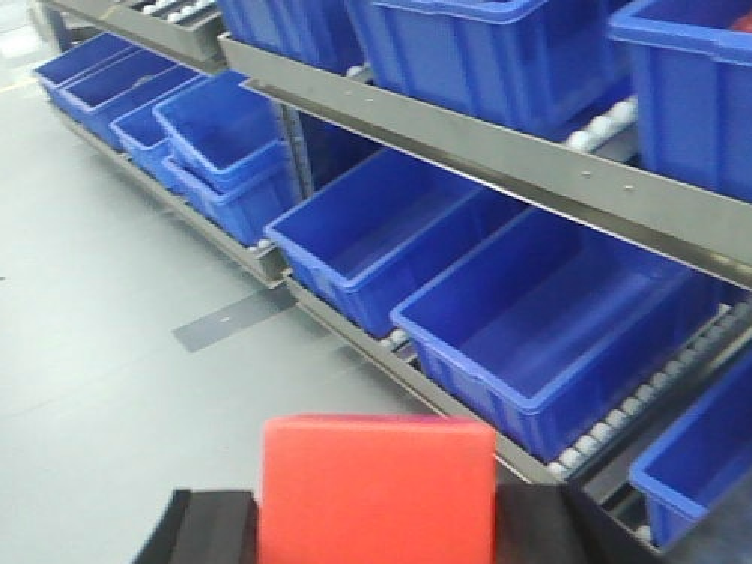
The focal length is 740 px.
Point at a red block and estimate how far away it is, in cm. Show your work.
Pixel: (378, 507)
Endpoints: (259, 539), (492, 542)
Size in pixels = sqrt((492 - 259)^2 + (542 - 539)^2) = 233 px
Real size ≈ 3.4 cm
Distance = focal length * real size / size in pixels = 740 * 3.4 / 233 = 10.8 cm
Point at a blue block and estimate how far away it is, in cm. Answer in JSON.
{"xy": [551, 322], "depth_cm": 134.7}
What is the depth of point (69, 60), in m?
2.705
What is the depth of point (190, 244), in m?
2.272
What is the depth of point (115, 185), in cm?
267.4
